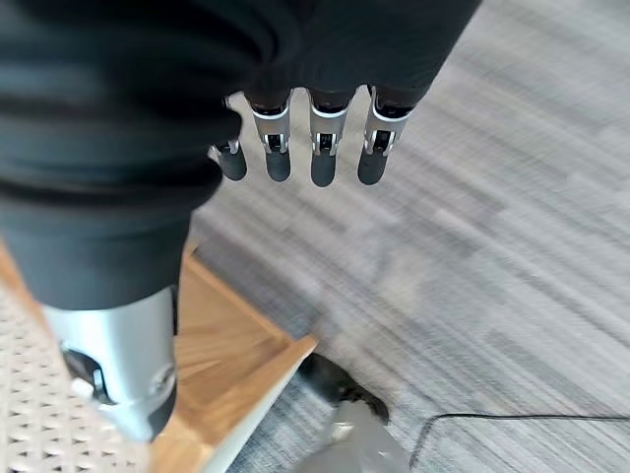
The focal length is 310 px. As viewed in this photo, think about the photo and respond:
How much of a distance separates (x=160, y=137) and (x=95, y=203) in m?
0.01

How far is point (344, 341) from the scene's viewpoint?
1.789ft

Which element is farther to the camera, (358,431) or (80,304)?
(358,431)

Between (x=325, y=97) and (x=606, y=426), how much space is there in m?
0.67

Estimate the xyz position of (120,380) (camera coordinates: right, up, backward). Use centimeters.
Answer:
(-3.8, -2.8, -6.6)

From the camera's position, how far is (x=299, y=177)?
599 millimetres

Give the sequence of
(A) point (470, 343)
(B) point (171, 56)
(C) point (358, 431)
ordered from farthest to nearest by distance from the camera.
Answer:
(A) point (470, 343) → (C) point (358, 431) → (B) point (171, 56)

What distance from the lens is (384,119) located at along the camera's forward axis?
134mm

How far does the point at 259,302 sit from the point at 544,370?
0.48m

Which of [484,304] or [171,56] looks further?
[484,304]

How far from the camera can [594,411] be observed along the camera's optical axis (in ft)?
1.55

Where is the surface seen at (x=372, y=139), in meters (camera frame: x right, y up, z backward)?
(0.037, 0.057, -0.157)

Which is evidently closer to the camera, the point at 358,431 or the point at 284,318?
the point at 358,431

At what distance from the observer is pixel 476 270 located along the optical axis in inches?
20.62

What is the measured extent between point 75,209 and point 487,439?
63.5cm

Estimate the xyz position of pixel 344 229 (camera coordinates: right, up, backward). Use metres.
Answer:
(0.081, 0.042, -0.571)

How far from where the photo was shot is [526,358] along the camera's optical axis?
497mm

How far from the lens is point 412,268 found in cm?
54.1

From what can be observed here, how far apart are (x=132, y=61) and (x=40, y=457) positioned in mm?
193

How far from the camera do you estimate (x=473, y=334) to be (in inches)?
20.18

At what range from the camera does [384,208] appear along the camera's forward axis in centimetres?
56.4

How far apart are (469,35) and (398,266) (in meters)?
0.46

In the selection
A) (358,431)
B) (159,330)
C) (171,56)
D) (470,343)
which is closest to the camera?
(171,56)
